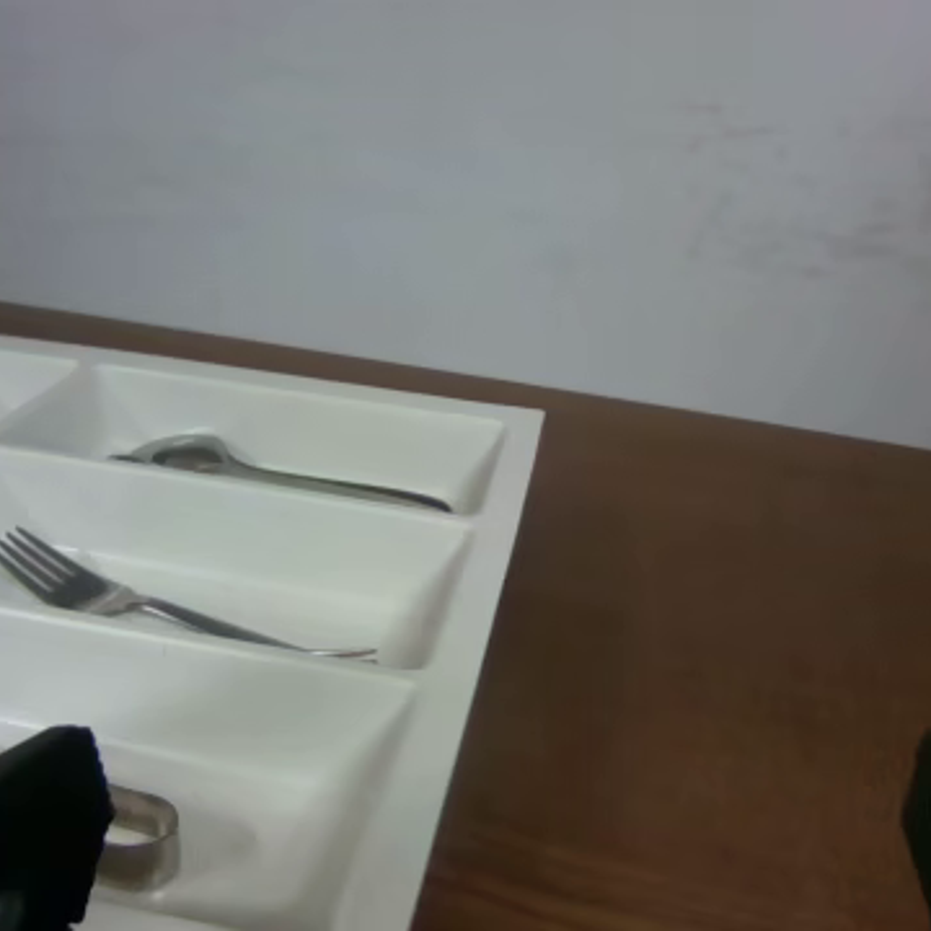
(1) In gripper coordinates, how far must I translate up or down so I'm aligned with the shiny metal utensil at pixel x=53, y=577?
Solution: Down by 0.134 m
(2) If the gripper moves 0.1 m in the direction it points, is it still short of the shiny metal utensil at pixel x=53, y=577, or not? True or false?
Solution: True
